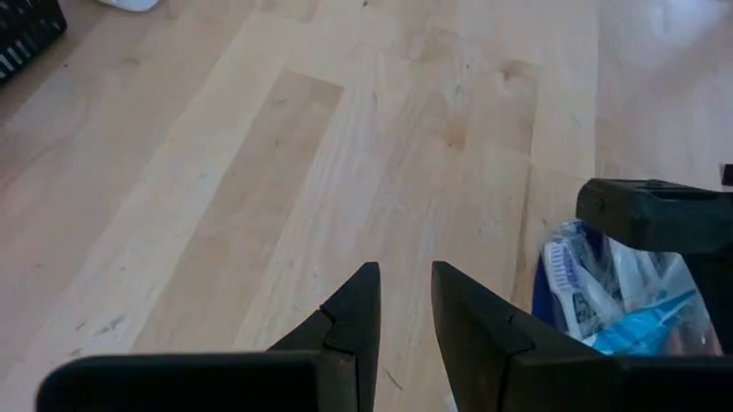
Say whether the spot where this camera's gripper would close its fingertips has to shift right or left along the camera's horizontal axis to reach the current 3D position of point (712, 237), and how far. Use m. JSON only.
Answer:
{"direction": "right", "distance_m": 0.114}

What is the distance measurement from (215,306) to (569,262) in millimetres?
201

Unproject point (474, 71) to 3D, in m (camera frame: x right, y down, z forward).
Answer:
(0.082, -0.108, 0.288)

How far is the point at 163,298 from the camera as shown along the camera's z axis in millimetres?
196

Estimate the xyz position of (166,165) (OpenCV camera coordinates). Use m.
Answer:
(-0.126, -0.028, 0.229)

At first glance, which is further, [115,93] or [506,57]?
[506,57]

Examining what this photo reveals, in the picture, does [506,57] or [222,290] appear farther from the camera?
[506,57]

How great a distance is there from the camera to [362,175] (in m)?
0.240

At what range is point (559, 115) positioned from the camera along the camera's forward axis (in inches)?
10.95

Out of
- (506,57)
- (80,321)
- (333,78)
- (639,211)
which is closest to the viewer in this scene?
(639,211)

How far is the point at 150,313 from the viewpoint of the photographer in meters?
0.193

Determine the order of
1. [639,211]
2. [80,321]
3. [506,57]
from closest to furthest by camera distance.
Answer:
[639,211], [80,321], [506,57]

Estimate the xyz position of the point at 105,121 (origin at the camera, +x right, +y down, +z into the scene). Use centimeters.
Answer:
(-17.0, -5.7, 23.7)

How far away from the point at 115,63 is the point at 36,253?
14.0cm

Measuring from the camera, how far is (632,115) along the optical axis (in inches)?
11.25

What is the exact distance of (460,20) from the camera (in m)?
0.312

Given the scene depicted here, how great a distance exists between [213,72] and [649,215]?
10.56 inches

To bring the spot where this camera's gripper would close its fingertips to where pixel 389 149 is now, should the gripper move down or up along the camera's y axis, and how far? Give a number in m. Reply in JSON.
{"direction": "up", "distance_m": 0.060}

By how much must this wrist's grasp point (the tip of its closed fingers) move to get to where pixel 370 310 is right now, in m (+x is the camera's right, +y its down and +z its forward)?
(-0.010, 0.001, -0.035)

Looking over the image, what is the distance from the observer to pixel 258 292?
203mm

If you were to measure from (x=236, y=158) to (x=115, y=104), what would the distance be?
3.63 inches

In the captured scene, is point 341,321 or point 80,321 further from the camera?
point 80,321

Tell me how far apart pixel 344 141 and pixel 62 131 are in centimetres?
17.8

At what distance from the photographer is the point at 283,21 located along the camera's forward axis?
291 mm

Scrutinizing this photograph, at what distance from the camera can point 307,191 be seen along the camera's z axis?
9.09 inches

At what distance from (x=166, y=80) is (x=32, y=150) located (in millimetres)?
90

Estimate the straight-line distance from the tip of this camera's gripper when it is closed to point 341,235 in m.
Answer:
0.115
